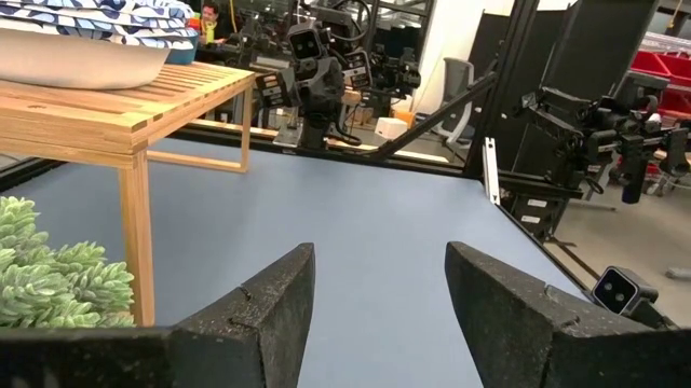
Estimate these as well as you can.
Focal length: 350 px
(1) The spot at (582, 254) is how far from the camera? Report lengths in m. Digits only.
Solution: 2.71
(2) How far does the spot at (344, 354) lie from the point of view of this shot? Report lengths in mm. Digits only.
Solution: 296
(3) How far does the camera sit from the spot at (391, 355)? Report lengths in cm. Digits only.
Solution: 30
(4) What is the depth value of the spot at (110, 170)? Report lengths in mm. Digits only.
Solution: 517
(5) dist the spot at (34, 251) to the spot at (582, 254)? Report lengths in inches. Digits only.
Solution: 128
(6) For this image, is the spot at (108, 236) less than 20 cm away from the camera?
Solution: No
